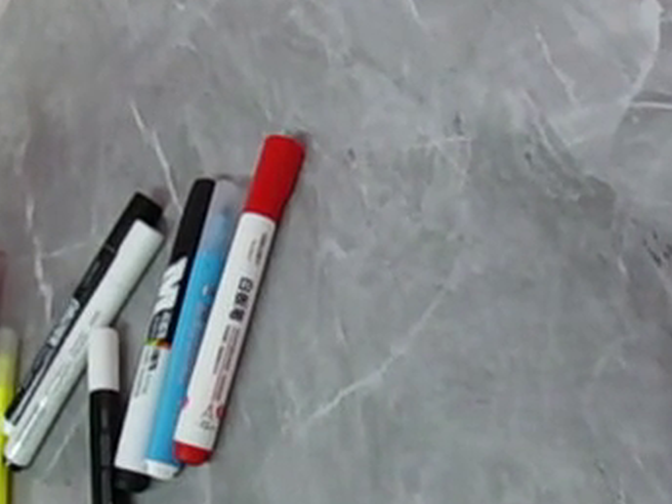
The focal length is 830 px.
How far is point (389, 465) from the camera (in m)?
0.290
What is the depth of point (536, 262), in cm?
28.6
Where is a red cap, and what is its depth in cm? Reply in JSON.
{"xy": [282, 157], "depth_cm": 35.6}
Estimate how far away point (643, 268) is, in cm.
26.3
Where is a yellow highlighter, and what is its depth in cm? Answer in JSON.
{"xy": [4, 342], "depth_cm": 43.7}
